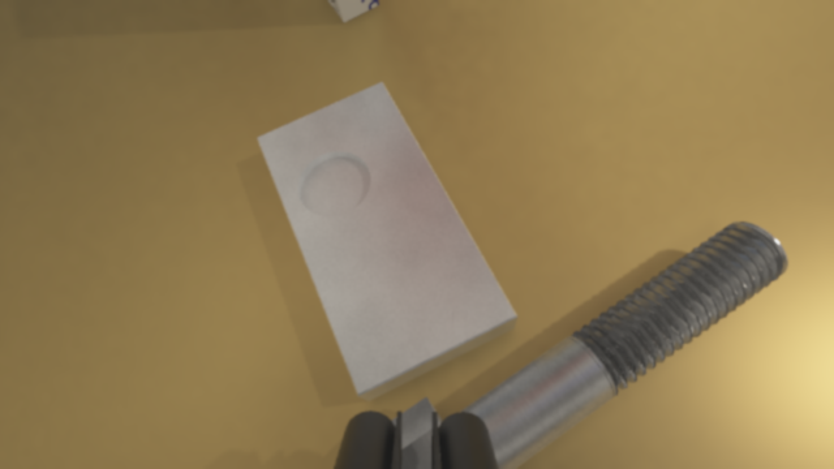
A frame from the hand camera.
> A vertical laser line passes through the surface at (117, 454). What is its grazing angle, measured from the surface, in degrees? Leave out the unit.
90
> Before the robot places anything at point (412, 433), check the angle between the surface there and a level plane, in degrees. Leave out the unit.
59
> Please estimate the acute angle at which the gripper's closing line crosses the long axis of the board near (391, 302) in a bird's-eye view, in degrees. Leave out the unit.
64
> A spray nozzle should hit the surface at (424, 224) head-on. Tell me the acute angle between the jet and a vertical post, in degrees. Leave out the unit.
0
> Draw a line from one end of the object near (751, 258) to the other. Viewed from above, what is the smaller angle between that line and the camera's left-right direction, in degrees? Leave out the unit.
32
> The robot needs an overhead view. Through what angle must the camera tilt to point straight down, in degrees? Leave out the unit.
25
